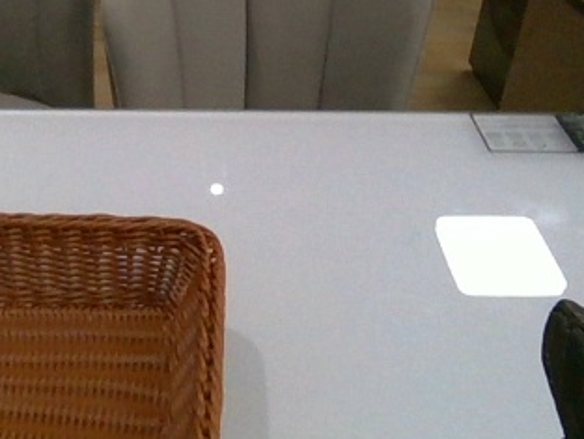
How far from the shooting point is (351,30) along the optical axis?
107.2cm

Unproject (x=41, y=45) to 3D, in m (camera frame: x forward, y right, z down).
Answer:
(1.181, -0.416, -0.290)

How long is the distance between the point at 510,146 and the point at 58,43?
2.390 ft

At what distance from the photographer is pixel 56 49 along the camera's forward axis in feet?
3.838

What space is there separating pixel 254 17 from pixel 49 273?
2.068 ft

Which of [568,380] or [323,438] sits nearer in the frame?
[568,380]

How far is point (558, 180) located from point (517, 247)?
0.129m

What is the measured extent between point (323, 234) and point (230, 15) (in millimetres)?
498

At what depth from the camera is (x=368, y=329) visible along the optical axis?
57.1cm

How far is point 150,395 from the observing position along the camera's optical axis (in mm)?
483

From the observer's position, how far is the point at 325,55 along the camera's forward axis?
109.3 cm

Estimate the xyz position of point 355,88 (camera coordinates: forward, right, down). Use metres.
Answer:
(1.117, 0.092, -0.195)

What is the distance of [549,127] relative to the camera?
0.844m

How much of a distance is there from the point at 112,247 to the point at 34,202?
0.544 ft

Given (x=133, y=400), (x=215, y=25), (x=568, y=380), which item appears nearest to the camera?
(x=568, y=380)

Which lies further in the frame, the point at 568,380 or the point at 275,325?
the point at 275,325

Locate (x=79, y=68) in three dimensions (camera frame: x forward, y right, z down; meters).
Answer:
(1.170, -0.347, -0.247)

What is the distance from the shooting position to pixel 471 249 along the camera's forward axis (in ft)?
2.224

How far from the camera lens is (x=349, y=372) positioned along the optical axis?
535 millimetres

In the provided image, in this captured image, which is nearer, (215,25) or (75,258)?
(75,258)

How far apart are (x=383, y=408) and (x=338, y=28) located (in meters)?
0.684

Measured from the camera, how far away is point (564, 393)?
10.3cm

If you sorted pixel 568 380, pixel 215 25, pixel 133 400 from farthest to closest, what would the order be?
pixel 215 25 > pixel 133 400 > pixel 568 380
